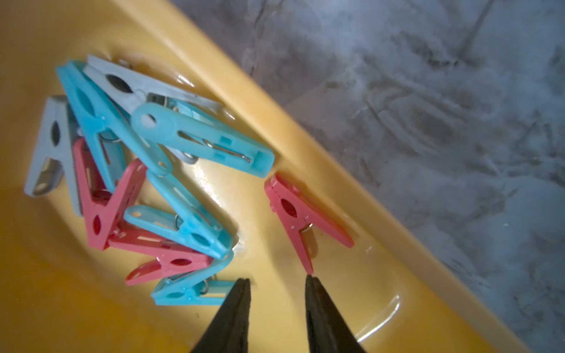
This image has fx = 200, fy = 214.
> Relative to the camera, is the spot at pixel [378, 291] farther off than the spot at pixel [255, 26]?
Yes
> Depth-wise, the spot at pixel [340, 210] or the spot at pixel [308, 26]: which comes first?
spot at pixel [308, 26]
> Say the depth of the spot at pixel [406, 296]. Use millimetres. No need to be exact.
125
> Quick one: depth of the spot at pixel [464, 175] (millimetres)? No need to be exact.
105
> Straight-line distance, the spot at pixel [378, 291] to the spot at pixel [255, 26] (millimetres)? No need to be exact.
155
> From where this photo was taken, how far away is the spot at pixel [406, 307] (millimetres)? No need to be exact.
126
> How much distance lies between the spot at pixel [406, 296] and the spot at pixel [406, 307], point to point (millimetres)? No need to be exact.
7
